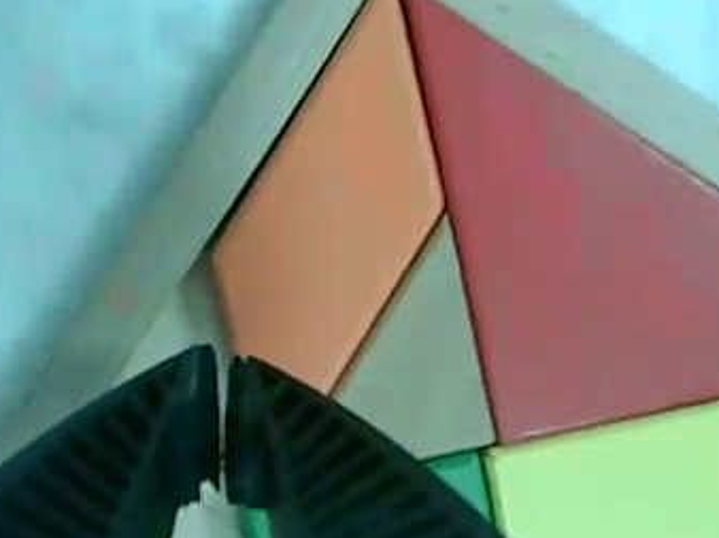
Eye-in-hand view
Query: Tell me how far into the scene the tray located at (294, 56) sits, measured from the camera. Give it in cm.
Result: 13.4
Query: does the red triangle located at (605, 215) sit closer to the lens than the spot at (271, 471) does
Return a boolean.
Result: False
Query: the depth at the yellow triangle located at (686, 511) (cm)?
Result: 14.7
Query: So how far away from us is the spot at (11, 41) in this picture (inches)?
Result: 5.2
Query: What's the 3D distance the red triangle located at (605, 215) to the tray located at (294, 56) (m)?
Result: 0.050
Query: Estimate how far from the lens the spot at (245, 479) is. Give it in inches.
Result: 4.5
